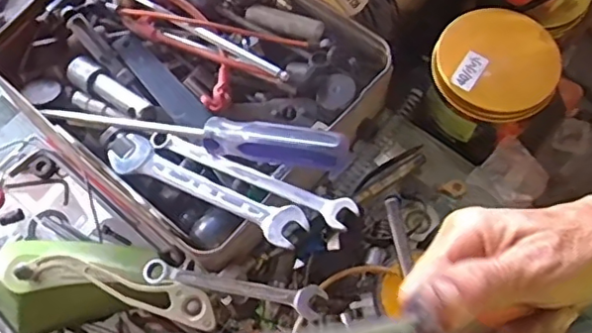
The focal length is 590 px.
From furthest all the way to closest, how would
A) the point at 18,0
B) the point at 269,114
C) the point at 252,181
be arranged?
the point at 18,0, the point at 269,114, the point at 252,181

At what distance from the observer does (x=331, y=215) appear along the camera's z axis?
1.160 ft

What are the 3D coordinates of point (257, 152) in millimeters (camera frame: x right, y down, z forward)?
(-24, -9, 370)

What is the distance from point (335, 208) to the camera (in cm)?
35.4

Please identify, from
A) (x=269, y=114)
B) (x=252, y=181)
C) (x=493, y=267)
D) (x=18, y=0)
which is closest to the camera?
(x=493, y=267)

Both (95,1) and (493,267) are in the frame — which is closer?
(493,267)

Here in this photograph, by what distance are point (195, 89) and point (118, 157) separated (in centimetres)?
7.9

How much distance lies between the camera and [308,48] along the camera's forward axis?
435mm

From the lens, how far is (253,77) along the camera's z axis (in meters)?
0.435

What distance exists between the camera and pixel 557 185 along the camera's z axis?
1.781 ft

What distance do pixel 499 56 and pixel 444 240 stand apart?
0.183 meters

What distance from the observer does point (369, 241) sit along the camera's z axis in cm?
40.6

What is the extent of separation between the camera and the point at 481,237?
0.903 ft

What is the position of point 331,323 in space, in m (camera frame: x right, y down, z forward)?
(0.023, 0.105, 0.393)

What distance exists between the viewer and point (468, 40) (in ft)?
1.350

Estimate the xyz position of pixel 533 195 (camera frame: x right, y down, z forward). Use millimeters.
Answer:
(170, 21, 423)

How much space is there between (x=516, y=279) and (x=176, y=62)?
0.973ft

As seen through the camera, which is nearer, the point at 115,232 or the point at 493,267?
the point at 493,267

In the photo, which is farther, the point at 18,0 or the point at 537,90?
the point at 18,0

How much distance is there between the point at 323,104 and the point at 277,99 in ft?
0.118

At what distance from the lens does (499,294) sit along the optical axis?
0.829 feet

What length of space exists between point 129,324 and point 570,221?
282 mm
